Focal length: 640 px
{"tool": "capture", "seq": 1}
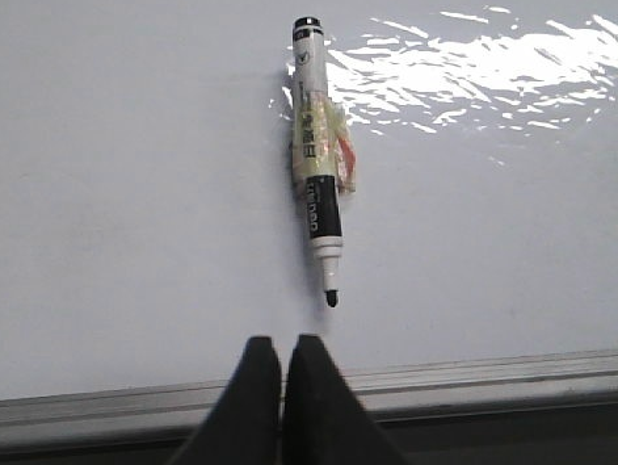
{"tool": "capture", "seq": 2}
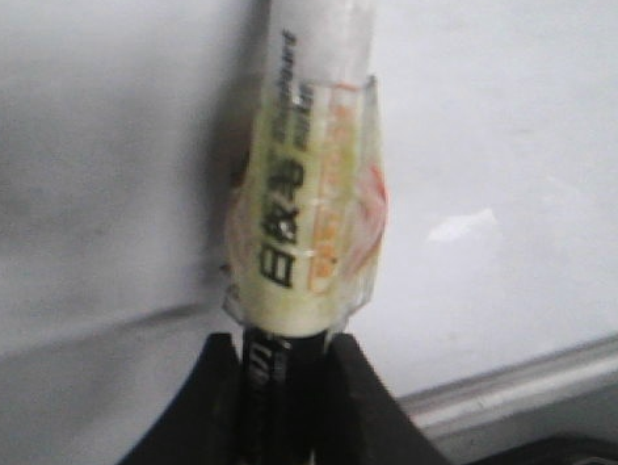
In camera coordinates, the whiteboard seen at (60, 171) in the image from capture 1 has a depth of 30.5 cm.
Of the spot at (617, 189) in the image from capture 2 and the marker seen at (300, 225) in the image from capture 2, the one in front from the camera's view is the marker seen at (300, 225) in the image from capture 2.
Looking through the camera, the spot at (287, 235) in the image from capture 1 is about 30.3 cm away.
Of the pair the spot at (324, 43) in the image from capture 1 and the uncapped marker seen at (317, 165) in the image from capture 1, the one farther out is the spot at (324, 43) in the image from capture 1.
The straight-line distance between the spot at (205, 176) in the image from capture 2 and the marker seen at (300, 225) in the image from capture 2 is 2.9 cm.
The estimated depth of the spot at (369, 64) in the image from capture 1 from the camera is 33.0 cm.
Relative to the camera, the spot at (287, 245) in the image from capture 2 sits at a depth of 9.7 cm.
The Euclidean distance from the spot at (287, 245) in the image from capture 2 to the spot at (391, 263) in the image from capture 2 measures 5.2 cm.
